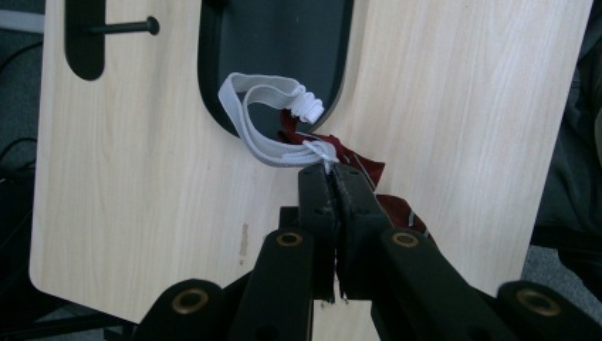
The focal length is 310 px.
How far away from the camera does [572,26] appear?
0.27 meters

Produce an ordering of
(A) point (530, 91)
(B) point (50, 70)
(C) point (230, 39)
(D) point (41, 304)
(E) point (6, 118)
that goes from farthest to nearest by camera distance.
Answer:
(E) point (6, 118) > (D) point (41, 304) > (B) point (50, 70) > (C) point (230, 39) > (A) point (530, 91)

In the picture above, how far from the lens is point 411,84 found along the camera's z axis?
30.5 cm

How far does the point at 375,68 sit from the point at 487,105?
0.11m

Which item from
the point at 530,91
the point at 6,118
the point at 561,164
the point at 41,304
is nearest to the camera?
the point at 530,91

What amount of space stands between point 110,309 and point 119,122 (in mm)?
250

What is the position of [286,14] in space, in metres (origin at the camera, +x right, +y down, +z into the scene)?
(-0.016, -0.164, 0.322)

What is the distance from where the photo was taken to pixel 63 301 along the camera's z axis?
1199 mm

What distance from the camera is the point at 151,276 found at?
392mm

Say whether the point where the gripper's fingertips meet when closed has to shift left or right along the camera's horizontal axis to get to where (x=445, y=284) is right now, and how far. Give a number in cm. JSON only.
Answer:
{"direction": "right", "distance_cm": 1.7}

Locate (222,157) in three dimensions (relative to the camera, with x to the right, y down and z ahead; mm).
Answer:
(-91, -16, 355)

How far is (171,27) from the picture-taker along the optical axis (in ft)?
1.16

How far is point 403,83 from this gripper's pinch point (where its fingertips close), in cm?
23.4

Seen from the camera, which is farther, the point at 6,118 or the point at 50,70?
the point at 6,118

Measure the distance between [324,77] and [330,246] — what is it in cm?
26.7

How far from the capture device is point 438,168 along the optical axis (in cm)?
30.7

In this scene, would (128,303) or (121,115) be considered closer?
(121,115)

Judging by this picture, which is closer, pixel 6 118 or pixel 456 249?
pixel 456 249

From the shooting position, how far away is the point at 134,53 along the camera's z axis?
0.37 meters

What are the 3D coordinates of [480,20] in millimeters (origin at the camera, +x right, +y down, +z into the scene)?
(169, -141, 287)

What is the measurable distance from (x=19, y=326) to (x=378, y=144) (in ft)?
4.74

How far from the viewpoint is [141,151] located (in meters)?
0.38

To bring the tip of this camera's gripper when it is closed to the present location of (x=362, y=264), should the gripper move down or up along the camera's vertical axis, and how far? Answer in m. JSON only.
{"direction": "down", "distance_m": 0.017}

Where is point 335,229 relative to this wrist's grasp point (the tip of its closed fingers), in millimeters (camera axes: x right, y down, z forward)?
(0, 9, -27)

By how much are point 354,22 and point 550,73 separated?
7.36 inches

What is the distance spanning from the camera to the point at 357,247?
7.9cm
